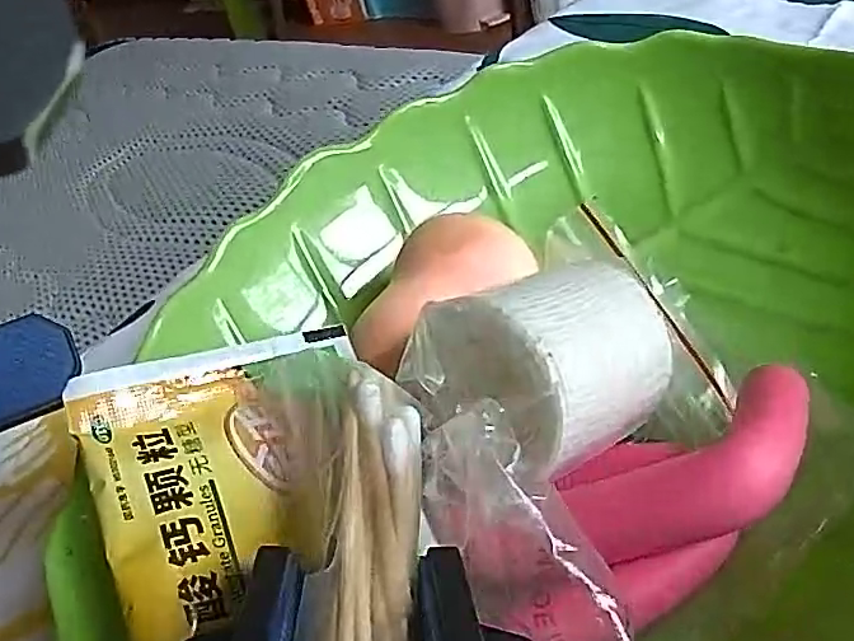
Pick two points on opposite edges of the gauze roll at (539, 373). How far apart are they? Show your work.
Actual size ≈ 3.3 cm
Endpoints: (513, 284), (567, 467)
Size in pixels = √((567 − 513)² + (467 − 284)²) = 191 px
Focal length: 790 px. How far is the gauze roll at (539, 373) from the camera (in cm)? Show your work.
Distance from the camera = focal length × actual size / size in pixels = 790 × 3.3 / 191 = 13.6 cm
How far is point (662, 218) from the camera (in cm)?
21.1
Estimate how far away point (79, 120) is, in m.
1.502
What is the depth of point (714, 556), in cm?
12.5
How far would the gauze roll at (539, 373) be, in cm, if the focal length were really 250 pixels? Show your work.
Distance from the camera = focal length × actual size / size in pixels = 250 × 3.3 / 191 = 4.3 cm
